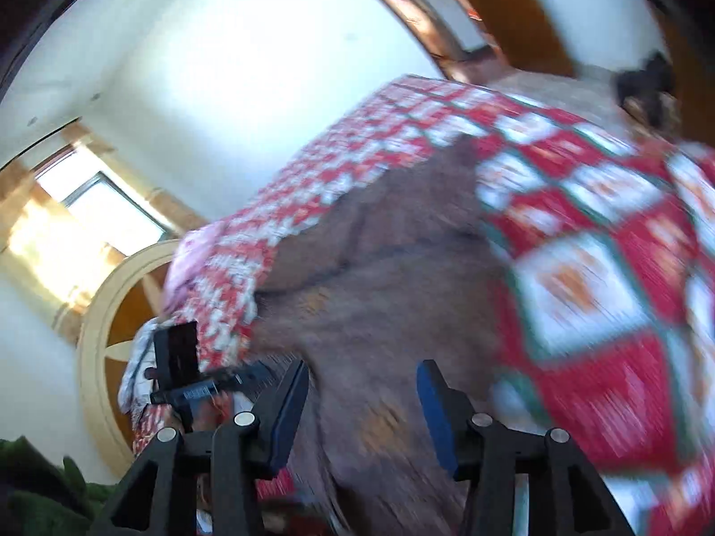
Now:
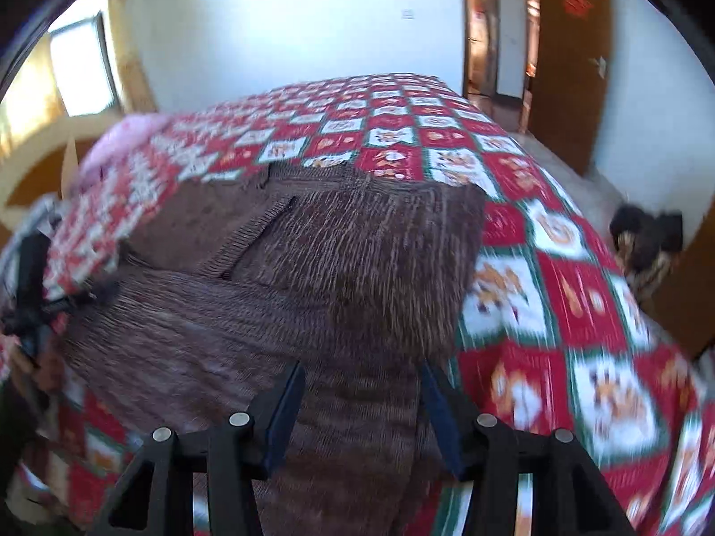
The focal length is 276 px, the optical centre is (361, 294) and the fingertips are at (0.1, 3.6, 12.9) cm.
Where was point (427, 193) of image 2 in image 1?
[438, 156]
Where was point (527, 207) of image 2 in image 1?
[501, 125]
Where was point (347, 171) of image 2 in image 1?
[388, 173]
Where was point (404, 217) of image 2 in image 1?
[435, 176]
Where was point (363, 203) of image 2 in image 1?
[409, 184]
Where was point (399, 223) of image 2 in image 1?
[433, 181]
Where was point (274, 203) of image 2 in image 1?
[354, 216]
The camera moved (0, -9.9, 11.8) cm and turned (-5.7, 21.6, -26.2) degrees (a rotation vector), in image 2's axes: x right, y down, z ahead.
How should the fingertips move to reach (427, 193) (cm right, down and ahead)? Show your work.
Match in image 1: (438, 156)
Lens distortion: too large to triangulate
Estimated depth ≈ 26.4 cm
Right of the camera ≈ 6.8 cm
Down from the camera ≈ -10.3 cm
From the fingertips = (right, down, depth) − fingertips = (6.8, -10.3, 26.4) − (0.1, 3.6, 12.9) = (6.7, -13.9, 13.5) cm
Would closing now pinch that exact spot? no
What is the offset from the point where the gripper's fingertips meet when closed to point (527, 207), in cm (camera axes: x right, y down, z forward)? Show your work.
Match in image 1: (501, 125)
Lens distortion: too large to triangulate
Estimated depth ≈ 25.1 cm
Right of the camera ≈ 18.2 cm
Down from the camera ≈ -9.5 cm
From the fingertips = (right, down, depth) − fingertips = (18.2, -9.5, 25.1) − (0.1, 3.6, 12.9) = (18.1, -13.1, 12.2) cm
Would closing now pinch that exact spot? no
